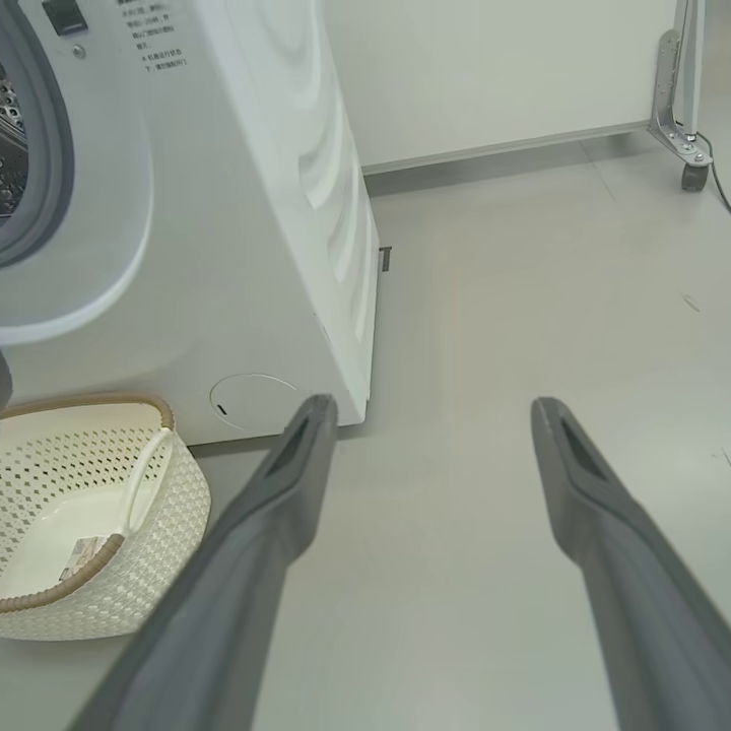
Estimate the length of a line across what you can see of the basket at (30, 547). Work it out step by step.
True size ≈ 24.4 cm
Endpoints: (30, 405), (30, 639)
Size in pixels = 639 - 405 = 234 px
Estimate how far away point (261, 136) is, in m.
0.39
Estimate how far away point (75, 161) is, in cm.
38.9
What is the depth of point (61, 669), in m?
0.49
